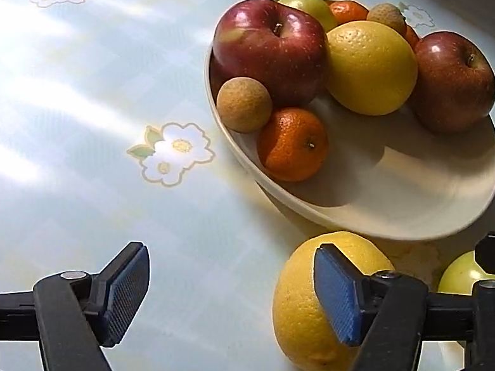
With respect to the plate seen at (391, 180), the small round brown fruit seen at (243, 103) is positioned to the left in the frame.
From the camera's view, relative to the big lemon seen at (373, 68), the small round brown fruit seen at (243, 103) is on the left.
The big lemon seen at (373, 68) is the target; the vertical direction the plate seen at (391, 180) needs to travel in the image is up.
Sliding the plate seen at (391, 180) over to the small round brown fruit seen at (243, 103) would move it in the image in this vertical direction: up.
